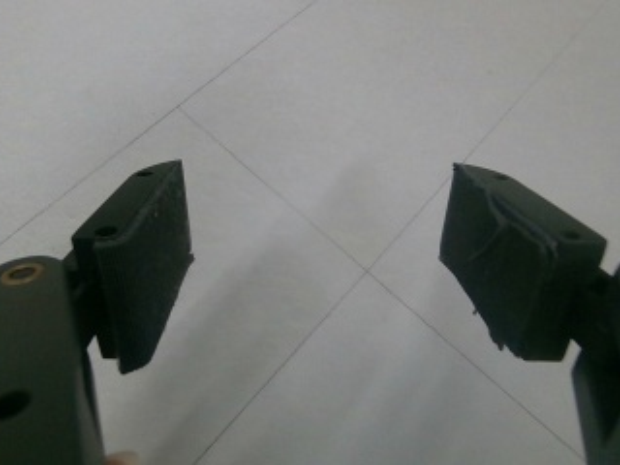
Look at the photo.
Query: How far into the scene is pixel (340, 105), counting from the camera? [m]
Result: Close to 0.16 m.
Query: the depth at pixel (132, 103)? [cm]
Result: It's 15 cm away.
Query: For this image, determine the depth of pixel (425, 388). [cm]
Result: The camera is 12 cm from pixel (425, 388).
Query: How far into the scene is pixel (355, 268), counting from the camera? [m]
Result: I'd say 0.14 m.
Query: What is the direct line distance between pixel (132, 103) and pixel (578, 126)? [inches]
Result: Approximately 7 in.
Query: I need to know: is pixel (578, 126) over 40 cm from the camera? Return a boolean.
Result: false
